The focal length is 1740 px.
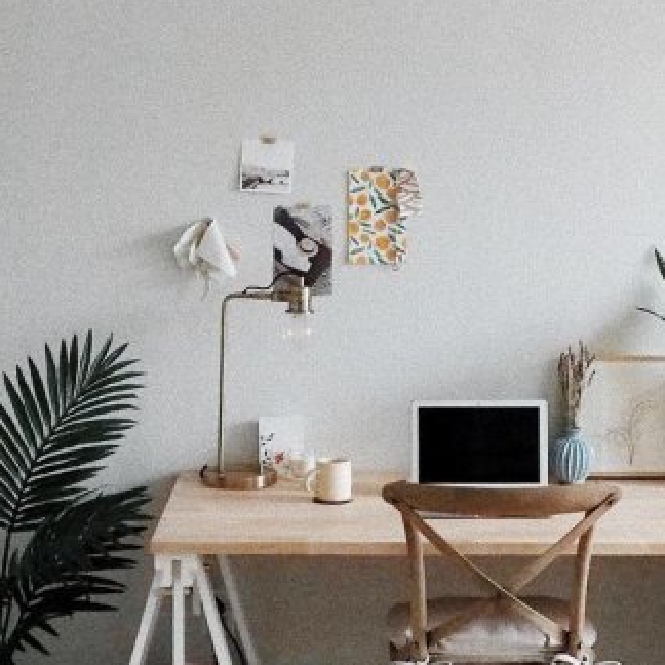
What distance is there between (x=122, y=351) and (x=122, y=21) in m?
0.73

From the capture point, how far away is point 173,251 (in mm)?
3897

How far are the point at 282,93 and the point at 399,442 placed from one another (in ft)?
2.72

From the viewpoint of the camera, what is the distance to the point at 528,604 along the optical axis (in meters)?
3.49

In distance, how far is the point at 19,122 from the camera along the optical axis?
3867 millimetres

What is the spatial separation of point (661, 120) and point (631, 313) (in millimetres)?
436

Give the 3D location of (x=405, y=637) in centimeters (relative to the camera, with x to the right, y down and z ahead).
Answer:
(14, 61, 346)

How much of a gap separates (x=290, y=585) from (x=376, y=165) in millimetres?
984

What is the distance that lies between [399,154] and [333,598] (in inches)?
40.4

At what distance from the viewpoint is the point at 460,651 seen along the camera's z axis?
336 centimetres

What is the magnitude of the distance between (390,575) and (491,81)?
1.15 meters

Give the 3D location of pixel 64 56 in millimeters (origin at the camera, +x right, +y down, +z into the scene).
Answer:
(-593, -612, 3853)

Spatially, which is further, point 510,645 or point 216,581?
point 216,581

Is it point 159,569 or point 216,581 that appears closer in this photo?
point 159,569

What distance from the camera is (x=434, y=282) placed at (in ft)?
12.9

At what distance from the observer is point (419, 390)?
155 inches

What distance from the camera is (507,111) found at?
12.8ft

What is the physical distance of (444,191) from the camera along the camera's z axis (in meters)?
3.91

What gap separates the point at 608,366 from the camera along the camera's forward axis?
3.94m

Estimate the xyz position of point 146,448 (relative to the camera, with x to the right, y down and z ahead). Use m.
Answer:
(-0.42, 0.26, 3.95)
